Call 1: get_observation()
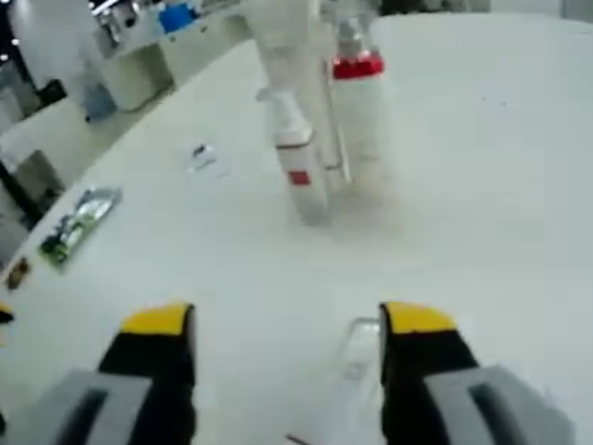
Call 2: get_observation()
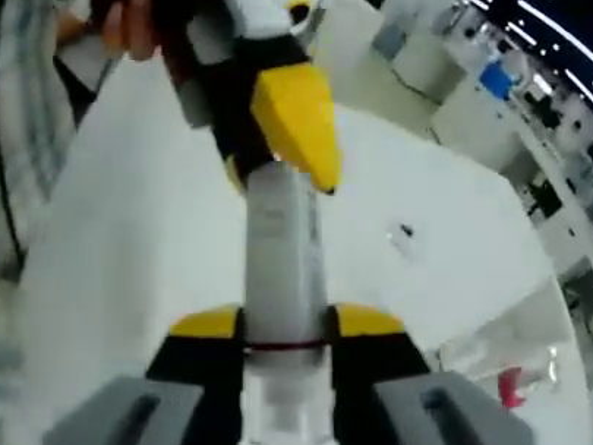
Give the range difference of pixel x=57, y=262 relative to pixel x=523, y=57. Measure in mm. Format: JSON {"result_mm": -2932}
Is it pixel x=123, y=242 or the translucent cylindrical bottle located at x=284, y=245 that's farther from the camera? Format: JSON {"result": "pixel x=123, y=242"}
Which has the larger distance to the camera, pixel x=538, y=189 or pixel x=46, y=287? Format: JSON {"result": "pixel x=538, y=189"}
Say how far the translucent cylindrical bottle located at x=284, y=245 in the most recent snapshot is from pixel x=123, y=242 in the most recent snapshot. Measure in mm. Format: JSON {"result_mm": 195}
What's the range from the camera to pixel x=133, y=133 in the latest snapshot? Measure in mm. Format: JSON {"result_mm": 305}
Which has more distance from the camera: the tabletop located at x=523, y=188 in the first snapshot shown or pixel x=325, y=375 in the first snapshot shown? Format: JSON {"result": "tabletop located at x=523, y=188 in the first snapshot shown"}
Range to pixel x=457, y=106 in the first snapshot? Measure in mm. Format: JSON {"result_mm": 334}
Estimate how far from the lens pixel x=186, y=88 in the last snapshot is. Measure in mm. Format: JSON {"result_mm": 153}
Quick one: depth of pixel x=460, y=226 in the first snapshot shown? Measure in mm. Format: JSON {"result_mm": 222}
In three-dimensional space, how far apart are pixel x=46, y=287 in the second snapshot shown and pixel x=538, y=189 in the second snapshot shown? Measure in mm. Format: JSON {"result_mm": 3489}
